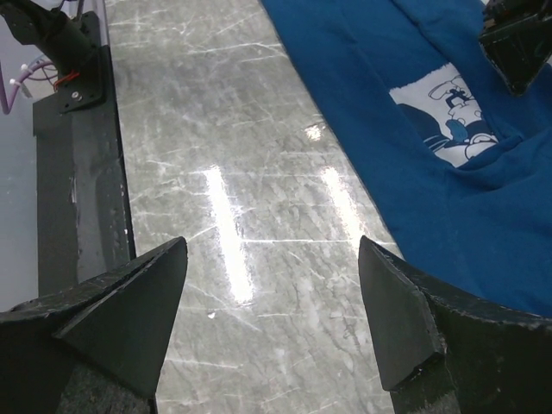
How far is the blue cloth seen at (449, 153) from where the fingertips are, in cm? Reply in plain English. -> 28.9cm away.
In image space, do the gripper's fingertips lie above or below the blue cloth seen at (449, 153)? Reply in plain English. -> The gripper's fingertips appear below the blue cloth seen at (449, 153) in the photo.
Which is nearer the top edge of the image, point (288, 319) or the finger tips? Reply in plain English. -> The finger tips are nearer the top of the image than point (288, 319).
